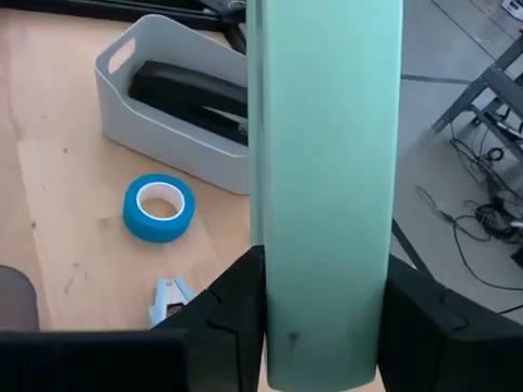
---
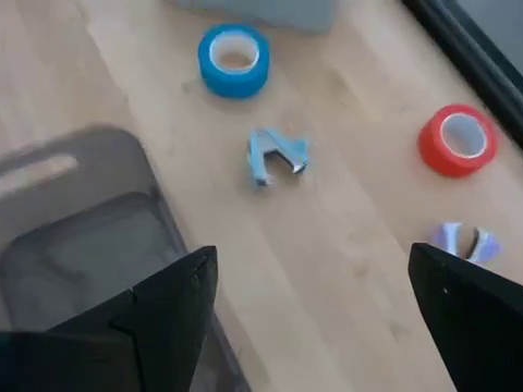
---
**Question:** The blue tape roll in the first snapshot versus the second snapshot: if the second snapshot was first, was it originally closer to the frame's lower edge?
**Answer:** No.

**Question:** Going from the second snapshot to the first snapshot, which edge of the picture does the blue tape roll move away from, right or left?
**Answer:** Right.

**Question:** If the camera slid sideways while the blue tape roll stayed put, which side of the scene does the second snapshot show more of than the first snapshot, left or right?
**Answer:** Left.

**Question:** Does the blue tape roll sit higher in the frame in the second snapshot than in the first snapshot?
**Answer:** Yes.

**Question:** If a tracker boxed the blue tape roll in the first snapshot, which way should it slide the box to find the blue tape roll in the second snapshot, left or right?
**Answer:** Right.

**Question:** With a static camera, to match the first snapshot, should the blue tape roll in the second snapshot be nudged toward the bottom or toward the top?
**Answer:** Toward the bottom.

